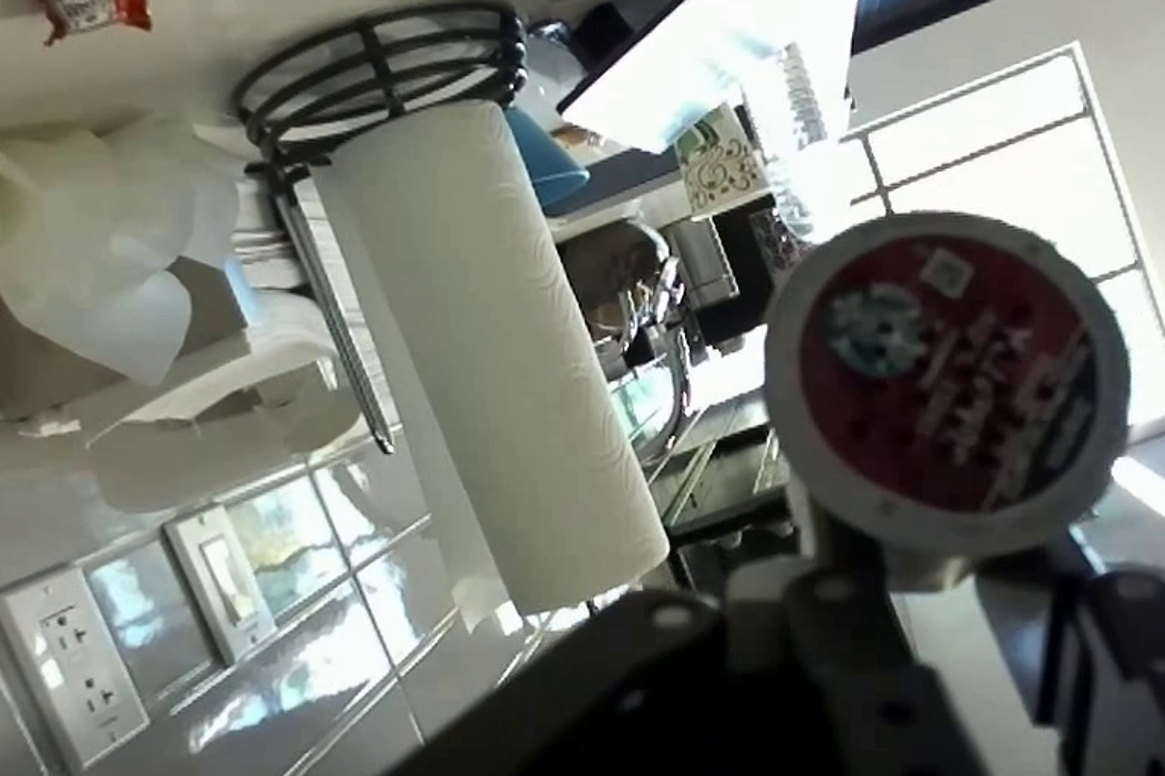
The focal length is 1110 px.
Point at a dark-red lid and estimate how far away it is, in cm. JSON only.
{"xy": [956, 374], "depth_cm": 14.0}
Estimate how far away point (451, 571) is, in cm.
63.0
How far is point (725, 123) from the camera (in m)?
0.986
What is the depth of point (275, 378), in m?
0.829
